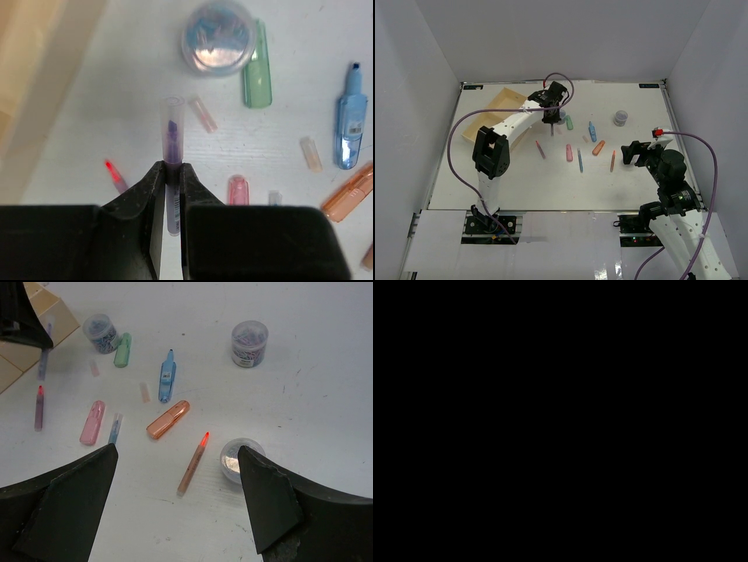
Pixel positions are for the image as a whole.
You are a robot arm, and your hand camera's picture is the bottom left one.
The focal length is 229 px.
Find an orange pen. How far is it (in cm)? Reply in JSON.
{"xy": [193, 464], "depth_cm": 34.9}
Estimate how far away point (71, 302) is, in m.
0.577
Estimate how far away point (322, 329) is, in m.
0.415
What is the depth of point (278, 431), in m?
0.354
